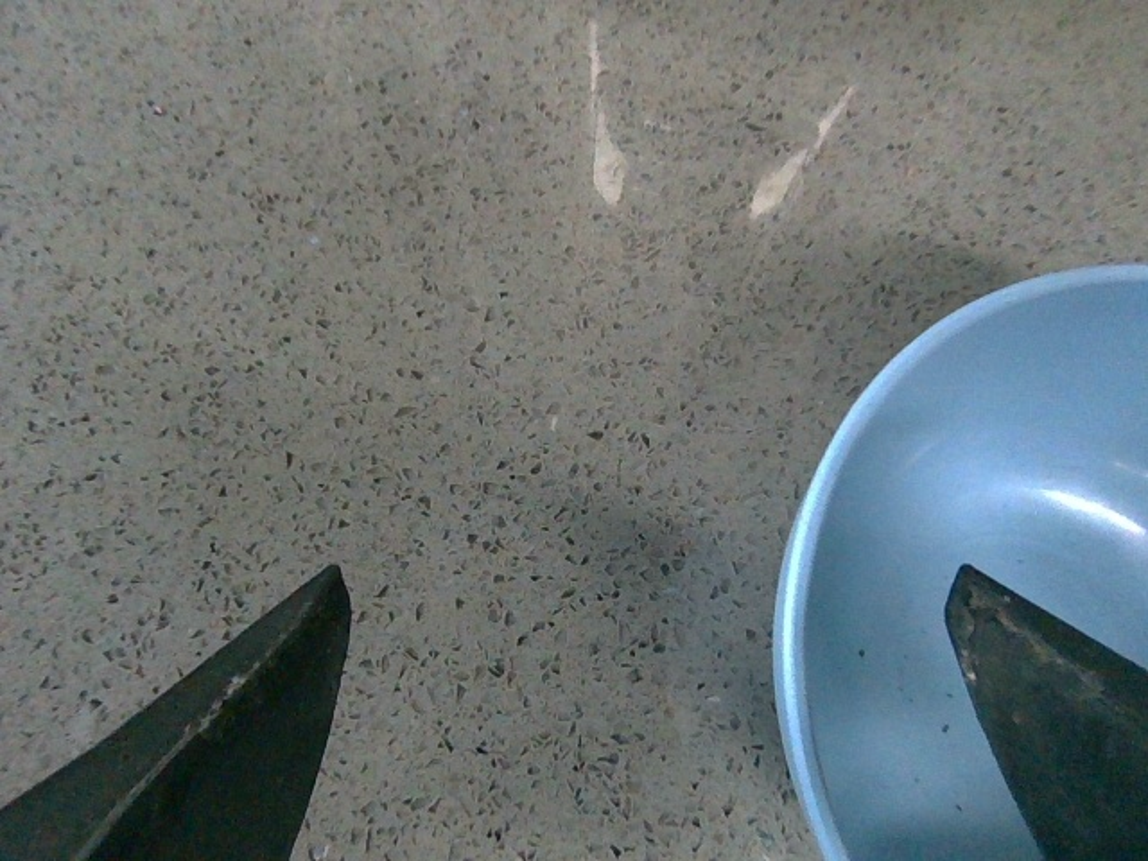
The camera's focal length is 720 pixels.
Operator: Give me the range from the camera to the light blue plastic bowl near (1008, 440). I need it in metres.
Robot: 0.153
